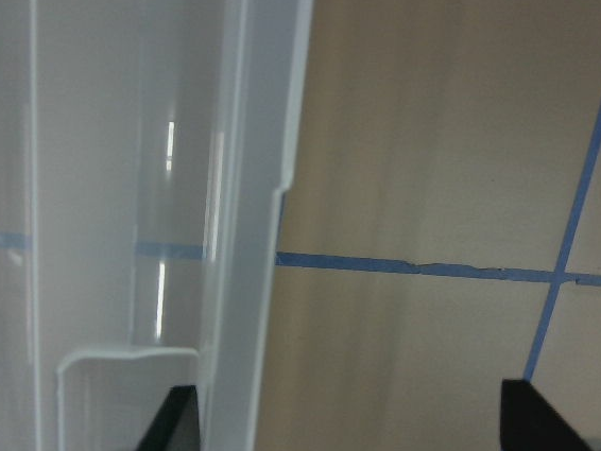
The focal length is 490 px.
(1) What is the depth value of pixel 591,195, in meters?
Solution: ~0.381 meters.
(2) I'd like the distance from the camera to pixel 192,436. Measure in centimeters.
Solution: ~13.9 centimeters.
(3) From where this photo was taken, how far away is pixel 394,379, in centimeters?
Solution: ~39.5 centimeters.
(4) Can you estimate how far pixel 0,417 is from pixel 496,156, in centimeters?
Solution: ~38.8 centimeters.
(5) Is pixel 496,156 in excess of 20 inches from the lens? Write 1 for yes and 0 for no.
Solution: 0
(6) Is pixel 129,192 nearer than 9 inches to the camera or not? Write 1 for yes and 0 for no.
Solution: 0
